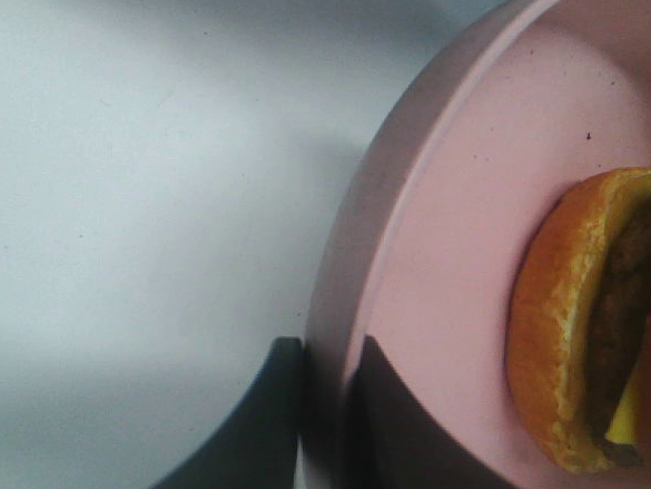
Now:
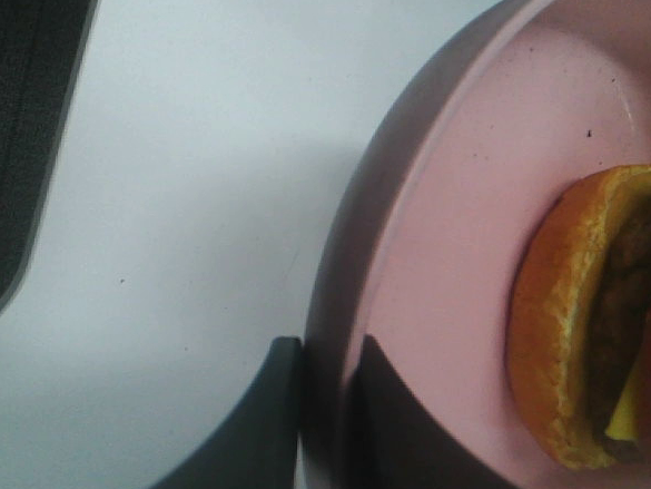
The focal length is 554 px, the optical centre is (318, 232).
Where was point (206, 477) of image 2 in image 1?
on the gripper
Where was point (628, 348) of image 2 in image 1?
moved
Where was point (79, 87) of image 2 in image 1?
out of view
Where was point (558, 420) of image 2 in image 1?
moved
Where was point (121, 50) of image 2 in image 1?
out of view
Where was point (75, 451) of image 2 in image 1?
out of view
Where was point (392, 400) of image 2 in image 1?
on the gripper
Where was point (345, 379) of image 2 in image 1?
on the gripper
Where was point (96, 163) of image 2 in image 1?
out of view
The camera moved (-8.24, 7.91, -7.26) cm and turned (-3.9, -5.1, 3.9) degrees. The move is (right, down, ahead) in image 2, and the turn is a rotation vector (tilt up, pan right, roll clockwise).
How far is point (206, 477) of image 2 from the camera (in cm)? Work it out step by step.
Same point in image 1: it moves with the camera, so can't triangulate
Estimated depth ≈ 6.8 cm
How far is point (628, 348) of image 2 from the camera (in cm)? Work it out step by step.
Same point in image 1: it moved, so can't triangulate
Estimated depth ≈ 14.5 cm
